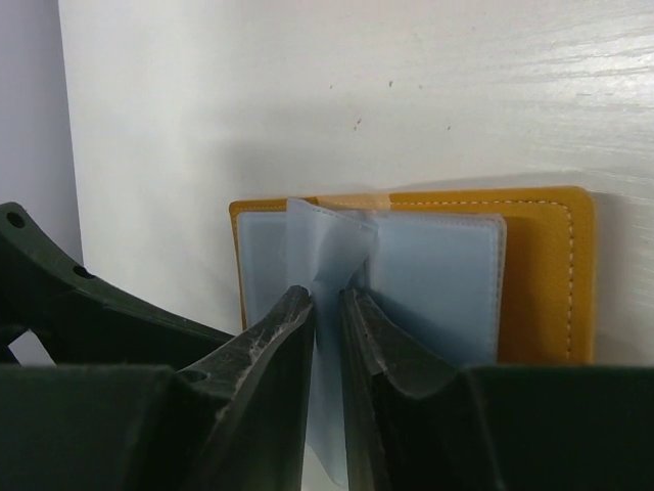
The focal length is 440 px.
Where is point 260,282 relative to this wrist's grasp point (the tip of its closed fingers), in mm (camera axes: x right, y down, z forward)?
(-28, -2, 40)

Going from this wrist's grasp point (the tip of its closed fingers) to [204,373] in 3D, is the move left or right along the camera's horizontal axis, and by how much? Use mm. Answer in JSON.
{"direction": "left", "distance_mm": 21}

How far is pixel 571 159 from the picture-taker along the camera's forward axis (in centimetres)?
9.9

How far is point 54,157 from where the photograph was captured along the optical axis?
1.708 ft

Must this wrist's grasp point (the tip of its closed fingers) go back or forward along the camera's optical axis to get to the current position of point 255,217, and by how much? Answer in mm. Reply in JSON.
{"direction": "forward", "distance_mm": 37}

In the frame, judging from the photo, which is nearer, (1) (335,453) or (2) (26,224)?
(1) (335,453)

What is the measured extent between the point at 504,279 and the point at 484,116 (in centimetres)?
4.3

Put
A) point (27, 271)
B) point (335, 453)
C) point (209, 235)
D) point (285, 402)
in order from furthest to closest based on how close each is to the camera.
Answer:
point (209, 235), point (27, 271), point (335, 453), point (285, 402)

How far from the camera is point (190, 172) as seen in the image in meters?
0.260

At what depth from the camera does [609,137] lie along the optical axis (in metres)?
0.092

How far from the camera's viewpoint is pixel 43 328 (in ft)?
0.587

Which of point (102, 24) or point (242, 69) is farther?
point (102, 24)

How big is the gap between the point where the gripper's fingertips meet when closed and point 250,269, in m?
0.056

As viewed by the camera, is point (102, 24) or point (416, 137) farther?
point (102, 24)

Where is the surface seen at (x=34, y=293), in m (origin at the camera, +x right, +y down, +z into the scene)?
(-0.116, 0.019, 0.175)

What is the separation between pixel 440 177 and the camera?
12.6cm

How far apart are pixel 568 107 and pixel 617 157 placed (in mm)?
15

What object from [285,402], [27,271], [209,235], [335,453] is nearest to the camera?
[285,402]

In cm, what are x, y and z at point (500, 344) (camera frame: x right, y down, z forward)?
(4.4, 2.5, 11.1)

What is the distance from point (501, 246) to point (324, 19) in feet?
0.338

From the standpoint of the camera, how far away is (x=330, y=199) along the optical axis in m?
0.163

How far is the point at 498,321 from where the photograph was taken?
10.9 cm

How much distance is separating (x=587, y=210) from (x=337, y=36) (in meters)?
0.101

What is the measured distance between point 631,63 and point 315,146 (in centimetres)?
10.5

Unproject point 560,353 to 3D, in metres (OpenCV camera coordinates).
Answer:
(0.054, 0.025, 0.101)

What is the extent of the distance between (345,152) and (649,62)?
9.1 cm

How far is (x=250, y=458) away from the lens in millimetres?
61
